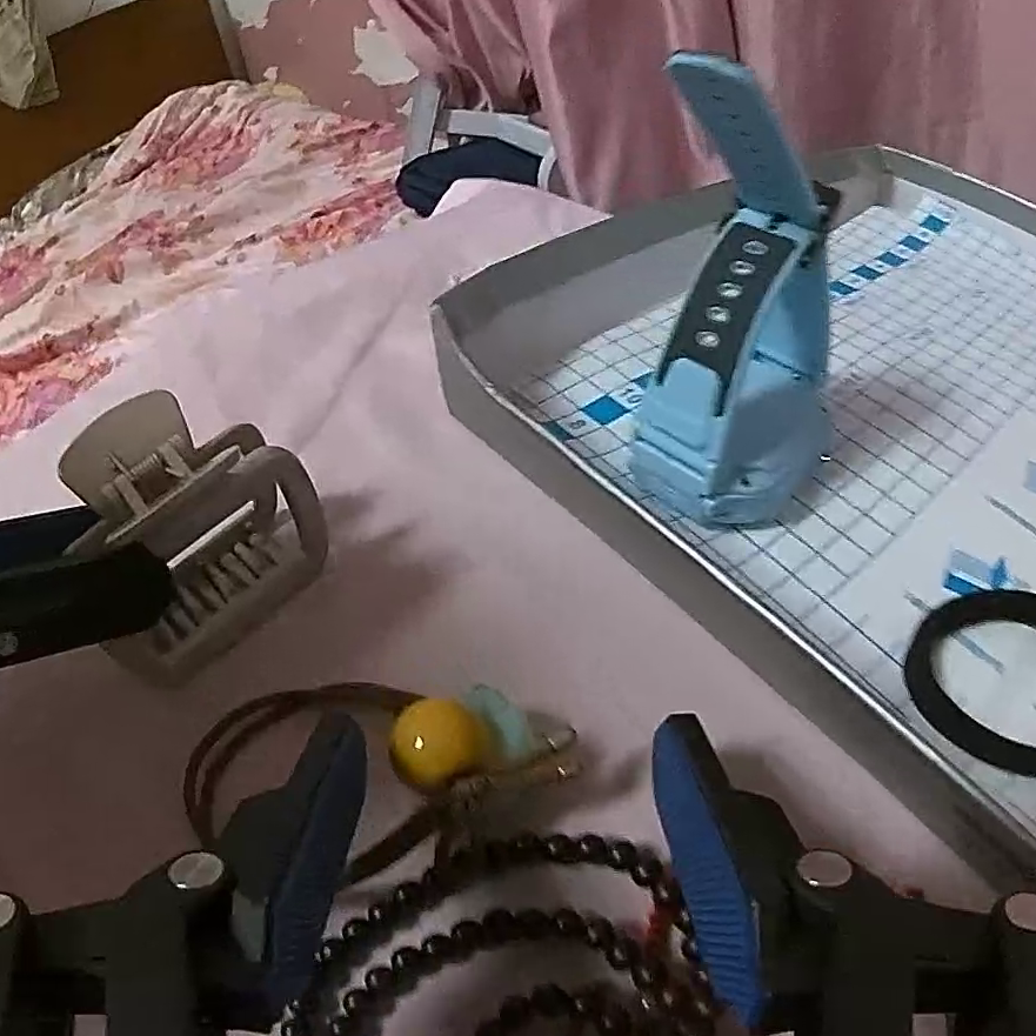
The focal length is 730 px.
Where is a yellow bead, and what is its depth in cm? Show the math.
Location: (438, 740)
Endpoints: (394, 763), (479, 718)
Apparent size = sqrt((479 - 394)^2 + (763 - 718)^2) = 96 px
Physical size ≈ 1.7 cm
Distance from the camera = focal length * physical size / apparent size = 730 * 1.7 / 96 = 12.9 cm
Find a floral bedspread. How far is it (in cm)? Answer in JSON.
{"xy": [235, 178], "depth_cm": 126.1}
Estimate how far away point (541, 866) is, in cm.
12.2
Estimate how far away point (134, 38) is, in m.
1.60
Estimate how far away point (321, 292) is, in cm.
26.7
